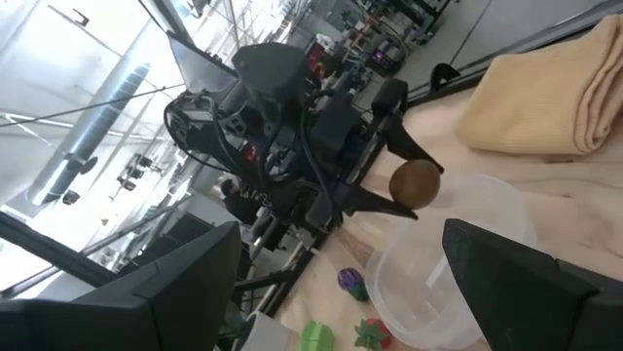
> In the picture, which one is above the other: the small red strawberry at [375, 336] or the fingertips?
The fingertips appear above the small red strawberry at [375, 336] in the picture.
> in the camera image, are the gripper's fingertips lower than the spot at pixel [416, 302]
No.
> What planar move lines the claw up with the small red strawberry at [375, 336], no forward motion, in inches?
Roughly 2.3 in right and 9.2 in down.
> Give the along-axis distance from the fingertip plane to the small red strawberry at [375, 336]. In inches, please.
6.7 in in the pointing direction.
